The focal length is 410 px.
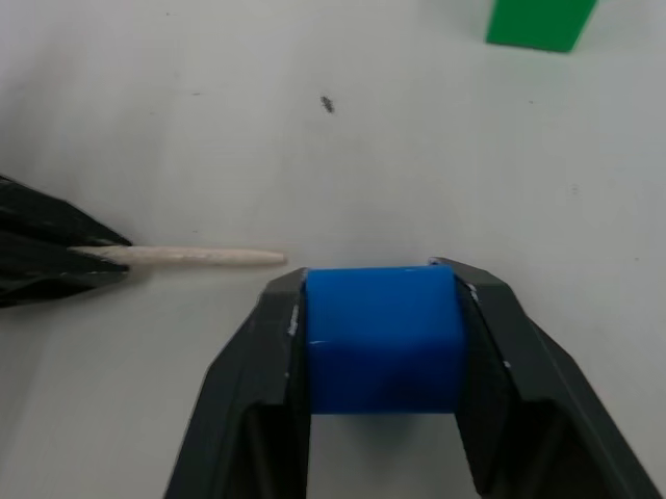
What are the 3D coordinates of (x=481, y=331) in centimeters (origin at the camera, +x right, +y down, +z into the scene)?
(2.5, 1.4, 6.7)

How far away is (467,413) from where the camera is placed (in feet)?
0.240

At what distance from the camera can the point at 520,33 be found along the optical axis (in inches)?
5.26

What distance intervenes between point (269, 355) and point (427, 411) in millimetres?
35

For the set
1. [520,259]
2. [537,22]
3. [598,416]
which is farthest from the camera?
[537,22]

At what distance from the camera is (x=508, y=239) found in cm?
10.8

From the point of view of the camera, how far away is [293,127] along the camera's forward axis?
131 mm

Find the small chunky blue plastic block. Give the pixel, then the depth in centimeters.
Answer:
[382,337], 7.3 centimeters

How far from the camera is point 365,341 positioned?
0.073 metres

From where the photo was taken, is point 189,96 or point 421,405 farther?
point 189,96

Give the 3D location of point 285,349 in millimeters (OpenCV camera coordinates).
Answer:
(-7, 16, 63)

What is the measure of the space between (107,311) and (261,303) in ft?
0.198

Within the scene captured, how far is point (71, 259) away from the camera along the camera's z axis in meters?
0.099

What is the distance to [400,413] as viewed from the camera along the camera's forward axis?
7.8 centimetres

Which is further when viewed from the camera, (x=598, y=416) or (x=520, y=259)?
(x=520, y=259)

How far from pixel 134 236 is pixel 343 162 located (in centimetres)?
6.5

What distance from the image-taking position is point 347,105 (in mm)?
134

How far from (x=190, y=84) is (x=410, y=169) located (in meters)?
0.085
